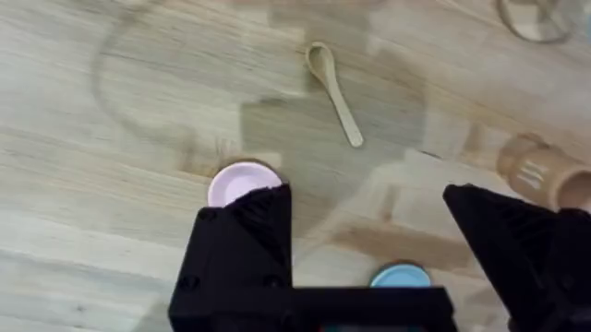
Find which of point (54, 148) and point (484, 167) lies farther from the camera.
Point (484, 167) lies farther out.
i need the depth for point (310, 246)
(Unit: m)
It's 0.390 metres away.
Is point (471, 41) less than 0.72 metres away from where the picture was taken?
yes
What's the distance from my viewpoint to point (103, 197), in m?
I'd say 0.343 metres.
